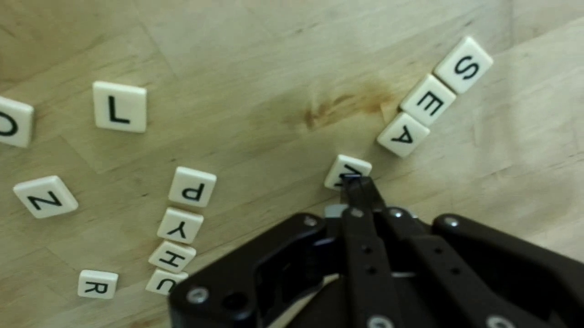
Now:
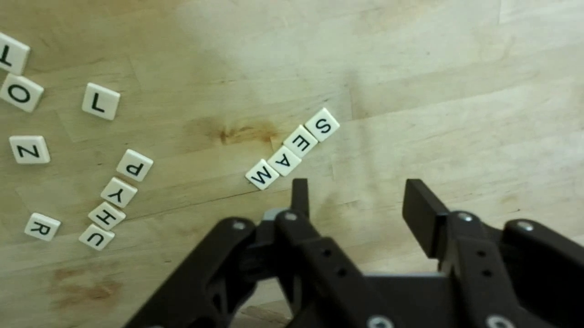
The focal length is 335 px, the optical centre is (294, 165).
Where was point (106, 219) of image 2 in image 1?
[172, 261]
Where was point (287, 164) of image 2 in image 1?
[409, 139]
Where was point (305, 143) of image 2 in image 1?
[437, 102]
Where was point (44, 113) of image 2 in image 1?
[47, 143]
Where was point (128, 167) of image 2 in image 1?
[185, 192]
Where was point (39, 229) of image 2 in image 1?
[95, 289]
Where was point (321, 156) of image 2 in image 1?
[458, 115]
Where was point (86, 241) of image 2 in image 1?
[156, 290]
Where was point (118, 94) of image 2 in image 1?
[144, 91]
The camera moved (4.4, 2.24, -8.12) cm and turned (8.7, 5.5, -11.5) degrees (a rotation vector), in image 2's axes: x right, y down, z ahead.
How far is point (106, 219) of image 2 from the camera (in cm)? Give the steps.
Match in image 1: (172, 261)
Lens distortion: small
Corrected for the turn = (172, 261) rotated by (-8.7, -5.5, 11.5) degrees = (102, 291)
Disparity in y = 291 - 219 = 72 px
Pixels from centre = 291 - 165 = 126 px
Depth = (focal length * move down - pixels from centre * move ahead) / disparity = (335 * 2.24 - 126 * (-8.12)) / 72 = (750.4 - (-1023.12)) / 72 = 1773.52 / 72 = 24.6 cm
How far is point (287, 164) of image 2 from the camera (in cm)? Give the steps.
Match in image 1: (409, 139)
Lens distortion: small
Corrected for the turn = (409, 139) rotated by (-8.7, -5.5, 11.5) degrees = (372, 209)
Disparity in x = 372 - 287 = 85 px
Pixels from centre = 372 - 294 = 78 px
Depth = (focal length * move right - pixels from centre * move ahead) / disparity = (335 * 4.4 - 78 * (-8.12)) / 85 = (1474 - (-633.36)) / 85 = 2107.36 / 85 = 24.8 cm
